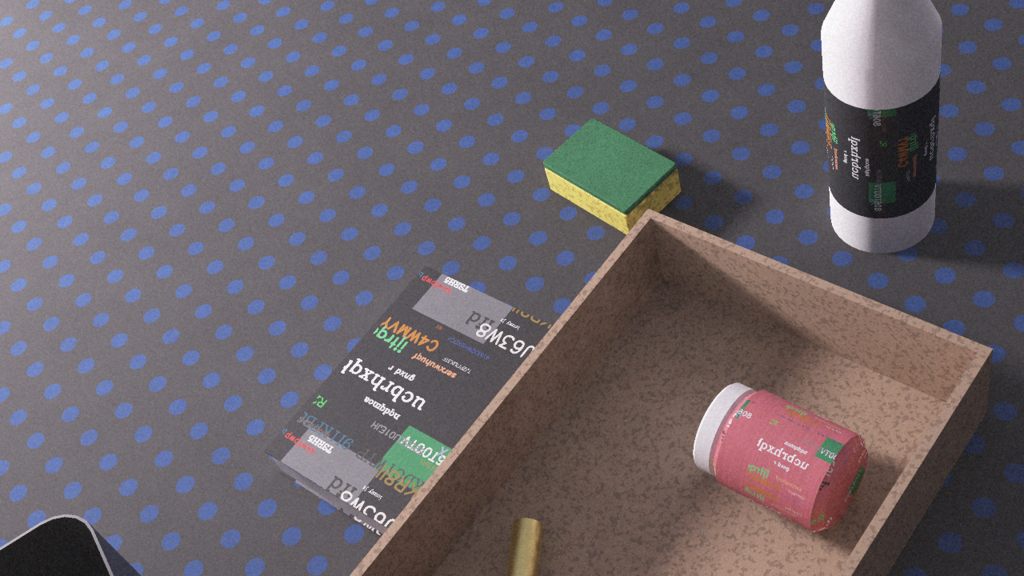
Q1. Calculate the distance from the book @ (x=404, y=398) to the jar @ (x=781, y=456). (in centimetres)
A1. 28.2

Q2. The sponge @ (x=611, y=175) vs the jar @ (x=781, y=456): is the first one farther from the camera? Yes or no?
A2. Yes.

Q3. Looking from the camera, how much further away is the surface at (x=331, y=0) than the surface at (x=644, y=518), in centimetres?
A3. 43.4

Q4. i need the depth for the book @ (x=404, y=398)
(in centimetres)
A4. 95.1

